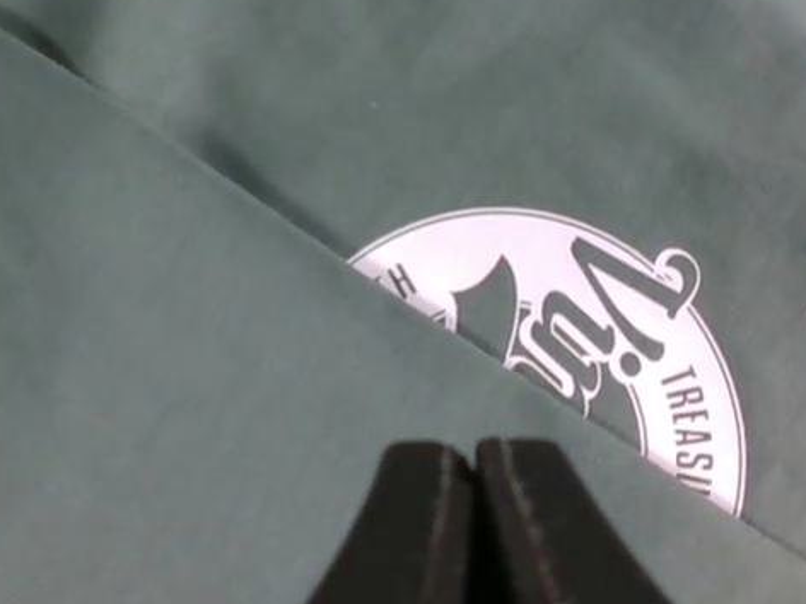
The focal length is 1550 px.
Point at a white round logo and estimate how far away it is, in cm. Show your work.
Position in the image: (521, 277)
Edges: (544, 386), (634, 249)
Size in pixels = √((634 - 544)² + (386 - 249)²) = 164 px
Physical size ≈ 2.9 cm
Depth = focal length · physical size / size in pixels = 1550 · 2.9 / 164 = 27.4 cm
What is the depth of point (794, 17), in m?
0.289
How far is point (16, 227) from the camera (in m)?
0.276
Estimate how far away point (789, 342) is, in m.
0.269
